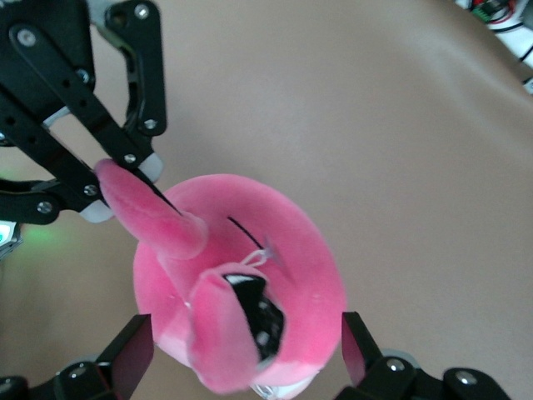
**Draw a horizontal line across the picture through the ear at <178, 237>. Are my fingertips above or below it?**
Below.

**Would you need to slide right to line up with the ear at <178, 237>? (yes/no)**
No.

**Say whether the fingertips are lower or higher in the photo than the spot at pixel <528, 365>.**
Higher.

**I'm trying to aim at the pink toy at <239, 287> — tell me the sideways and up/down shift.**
5 mm left; 13 mm up.

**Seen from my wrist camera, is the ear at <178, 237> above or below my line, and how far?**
39 mm up.

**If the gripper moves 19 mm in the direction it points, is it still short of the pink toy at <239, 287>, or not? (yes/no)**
No.

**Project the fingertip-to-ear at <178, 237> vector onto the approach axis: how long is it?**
About 17 mm.

